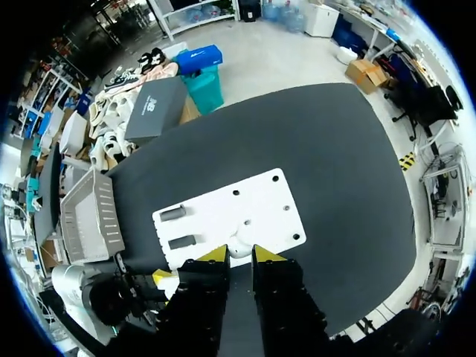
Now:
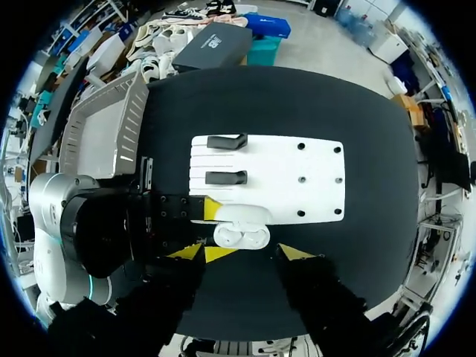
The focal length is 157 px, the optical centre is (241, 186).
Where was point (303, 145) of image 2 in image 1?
[236, 191]
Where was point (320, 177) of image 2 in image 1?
[264, 212]
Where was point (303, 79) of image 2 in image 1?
[225, 119]
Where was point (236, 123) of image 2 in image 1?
[178, 191]
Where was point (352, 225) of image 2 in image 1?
[318, 242]
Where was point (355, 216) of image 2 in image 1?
[317, 231]
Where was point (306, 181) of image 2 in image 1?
[251, 222]
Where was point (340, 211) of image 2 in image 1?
[298, 236]
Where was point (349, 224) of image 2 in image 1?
[314, 243]
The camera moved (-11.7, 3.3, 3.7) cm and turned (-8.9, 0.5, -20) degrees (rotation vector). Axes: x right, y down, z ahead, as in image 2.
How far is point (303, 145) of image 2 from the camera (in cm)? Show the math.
Same point in image 1: (236, 191)
Lens distortion: too large to triangulate
Depth by eye ≈ 25.9 cm
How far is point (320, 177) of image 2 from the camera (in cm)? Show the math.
Same point in image 1: (264, 212)
Lens distortion: too large to triangulate
Depth by eye ≈ 26.5 cm
